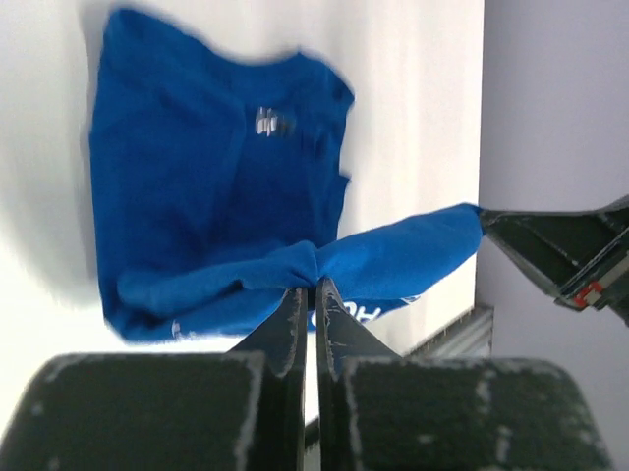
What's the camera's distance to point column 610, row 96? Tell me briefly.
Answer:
Maybe 565 mm.
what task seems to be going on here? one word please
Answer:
folding
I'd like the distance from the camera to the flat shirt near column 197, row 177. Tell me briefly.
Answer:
Roughly 302 mm from the viewpoint.
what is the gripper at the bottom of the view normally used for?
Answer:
it's used for grasping and moving objects.
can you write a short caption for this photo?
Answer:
robot grippers handle a piece of blue fabric on a white surface.
